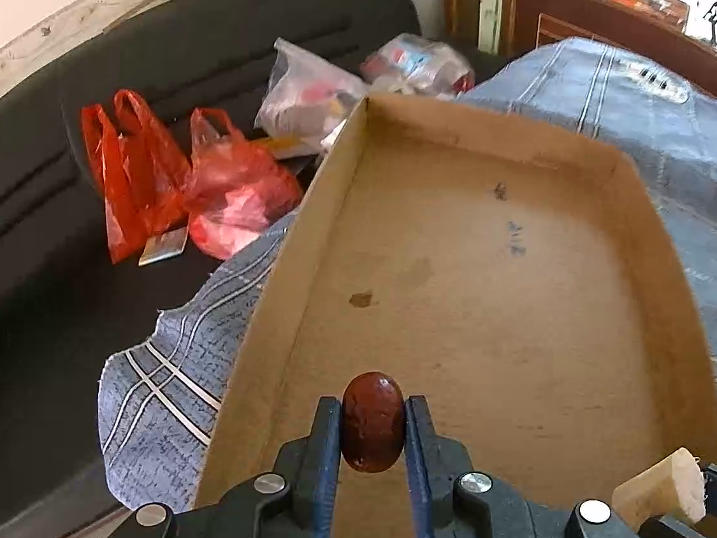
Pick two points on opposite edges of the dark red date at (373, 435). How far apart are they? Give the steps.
Physical size ≈ 3.2 cm
Edge pixels: (373, 371), (373, 473)
Size in the image = 473 − 371 = 102 px
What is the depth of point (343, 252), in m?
0.210
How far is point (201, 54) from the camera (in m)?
0.741
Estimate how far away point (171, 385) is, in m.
0.175
